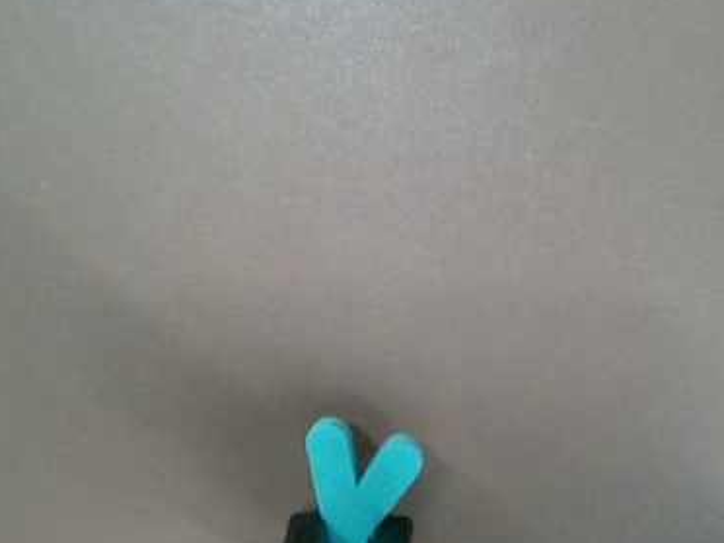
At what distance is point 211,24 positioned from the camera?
0.166m

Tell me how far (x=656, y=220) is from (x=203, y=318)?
0.332 feet

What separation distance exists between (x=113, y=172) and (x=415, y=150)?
67 millimetres

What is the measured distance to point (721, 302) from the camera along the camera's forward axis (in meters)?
0.157

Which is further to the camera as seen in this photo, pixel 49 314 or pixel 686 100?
pixel 49 314

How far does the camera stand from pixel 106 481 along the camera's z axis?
0.579 ft

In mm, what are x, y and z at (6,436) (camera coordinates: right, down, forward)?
(-83, 39, 178)

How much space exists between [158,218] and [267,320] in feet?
0.108

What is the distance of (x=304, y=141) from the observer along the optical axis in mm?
165

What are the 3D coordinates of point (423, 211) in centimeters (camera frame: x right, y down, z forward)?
(1.3, -1.3, 16.3)

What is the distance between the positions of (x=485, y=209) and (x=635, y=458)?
0.064 metres

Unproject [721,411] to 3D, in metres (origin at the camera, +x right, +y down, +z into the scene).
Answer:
(0.078, 0.030, 0.158)

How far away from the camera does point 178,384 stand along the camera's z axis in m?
0.173

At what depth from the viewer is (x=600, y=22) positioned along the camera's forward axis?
0.156 m

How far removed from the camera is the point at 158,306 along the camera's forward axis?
17.2cm

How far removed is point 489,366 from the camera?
0.164m

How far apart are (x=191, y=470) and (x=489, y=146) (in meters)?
0.099

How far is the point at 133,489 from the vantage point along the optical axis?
0.176m

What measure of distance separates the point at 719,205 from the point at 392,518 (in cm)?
9.5
